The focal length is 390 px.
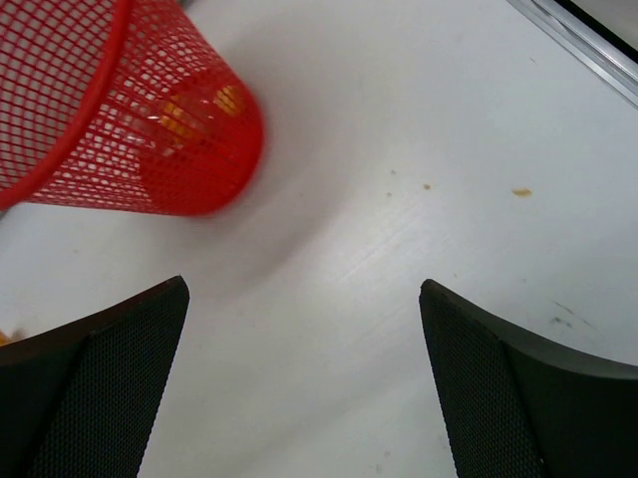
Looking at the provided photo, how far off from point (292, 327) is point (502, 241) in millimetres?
212

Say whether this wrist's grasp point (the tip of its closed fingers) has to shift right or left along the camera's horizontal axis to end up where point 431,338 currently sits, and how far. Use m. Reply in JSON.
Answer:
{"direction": "right", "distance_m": 0.045}

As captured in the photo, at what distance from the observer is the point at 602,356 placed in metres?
0.29

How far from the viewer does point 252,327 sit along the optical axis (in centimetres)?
41.5

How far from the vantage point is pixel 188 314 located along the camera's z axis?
45.4 centimetres

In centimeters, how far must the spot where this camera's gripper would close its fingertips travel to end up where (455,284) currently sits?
22.5

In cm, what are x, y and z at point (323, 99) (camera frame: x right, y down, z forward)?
(0.4, -15.7, 41.8)

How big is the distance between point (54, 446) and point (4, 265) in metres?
0.72

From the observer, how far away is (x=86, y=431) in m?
0.09

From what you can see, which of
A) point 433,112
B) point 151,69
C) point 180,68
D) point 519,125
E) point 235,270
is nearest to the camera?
point 151,69

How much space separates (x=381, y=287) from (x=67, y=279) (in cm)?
46.2

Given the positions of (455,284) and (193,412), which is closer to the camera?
(455,284)

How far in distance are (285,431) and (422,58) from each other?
390mm

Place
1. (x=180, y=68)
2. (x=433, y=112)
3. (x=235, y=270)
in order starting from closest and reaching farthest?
1. (x=180, y=68)
2. (x=433, y=112)
3. (x=235, y=270)

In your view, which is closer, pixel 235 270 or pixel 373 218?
pixel 373 218

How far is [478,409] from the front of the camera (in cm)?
9.7

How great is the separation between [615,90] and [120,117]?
374 mm

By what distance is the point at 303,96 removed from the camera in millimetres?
429

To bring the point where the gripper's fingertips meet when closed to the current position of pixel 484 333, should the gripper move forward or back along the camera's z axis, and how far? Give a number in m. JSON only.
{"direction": "back", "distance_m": 0.055}

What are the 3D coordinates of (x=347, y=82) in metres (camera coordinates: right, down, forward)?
(0.029, -0.171, 0.408)

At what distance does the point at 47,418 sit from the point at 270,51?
18.28 inches

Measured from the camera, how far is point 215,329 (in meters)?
0.43

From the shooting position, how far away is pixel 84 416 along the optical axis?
0.281 feet

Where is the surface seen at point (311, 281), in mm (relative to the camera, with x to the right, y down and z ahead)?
(-8, 37, 394)

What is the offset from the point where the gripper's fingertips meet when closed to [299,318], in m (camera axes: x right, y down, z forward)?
(-0.014, 0.057, 0.244)

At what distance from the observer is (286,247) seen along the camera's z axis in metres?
0.41
